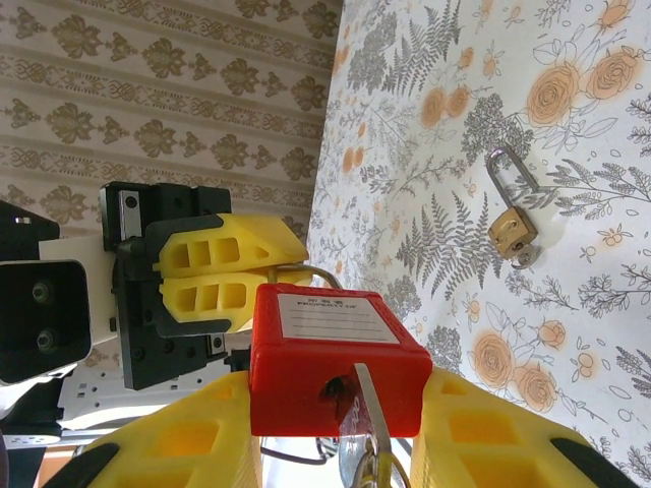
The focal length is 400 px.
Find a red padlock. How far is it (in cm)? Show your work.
Pixel: (336, 351)
Edges: (251, 359), (432, 364)
Span in the image = sqrt((432 - 251)^2 + (364 - 359)^2) = 181 px
True span ≈ 3.8 cm
Distance from the camera = focal length * true span / span in the image = 400 * 3.8 / 181 = 8.4 cm
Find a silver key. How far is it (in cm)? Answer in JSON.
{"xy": [368, 407], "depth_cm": 7.0}
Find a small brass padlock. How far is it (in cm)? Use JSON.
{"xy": [511, 219], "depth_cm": 28.0}
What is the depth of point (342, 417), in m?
0.082
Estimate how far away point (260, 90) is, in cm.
76.6
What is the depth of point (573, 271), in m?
0.244
